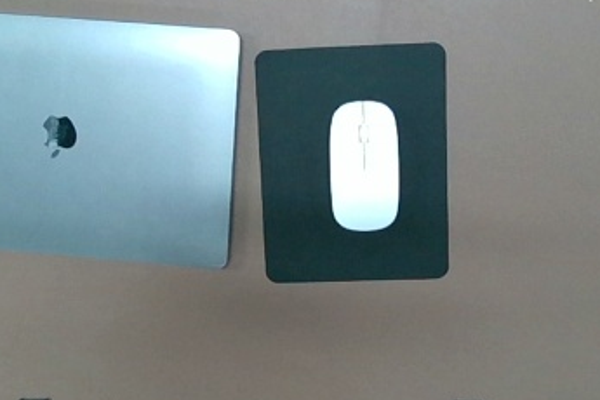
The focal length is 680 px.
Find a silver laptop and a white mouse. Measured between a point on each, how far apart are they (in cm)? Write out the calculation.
Silver laptop: at (56, 136), depth ~ 59.2 cm
White mouse: at (362, 127), depth ~ 58.6 cm
Gap in the image plane ~ 26.8 cm
Depth gap = 59.2 - 58.6 = 0.6 cm
Straight-line distance = sqrt(gap in the image plane**2 + depth gap**2) = sqrt(26.8**2 + 0.6**2) = 26.8 cm
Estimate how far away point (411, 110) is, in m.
0.582
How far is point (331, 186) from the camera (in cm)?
59.5
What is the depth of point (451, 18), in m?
0.571
